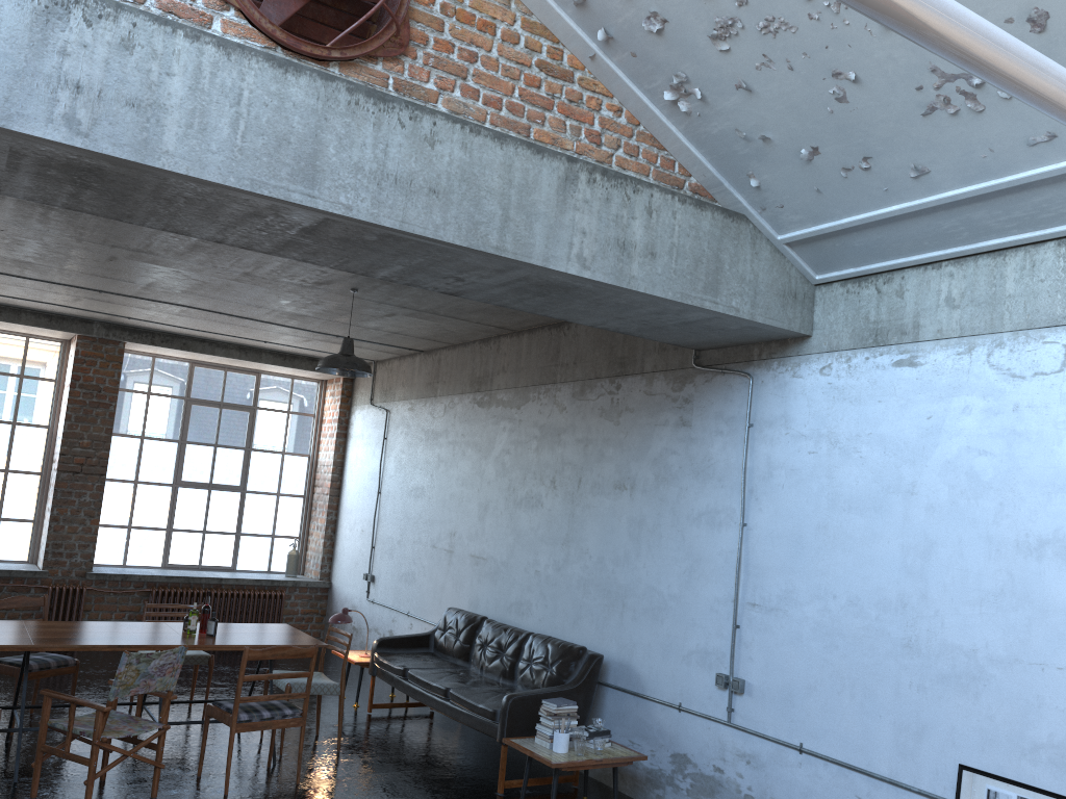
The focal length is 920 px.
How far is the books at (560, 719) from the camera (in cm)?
664.4
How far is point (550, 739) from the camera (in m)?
6.601
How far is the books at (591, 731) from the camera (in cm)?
672.0
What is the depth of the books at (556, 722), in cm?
664.7
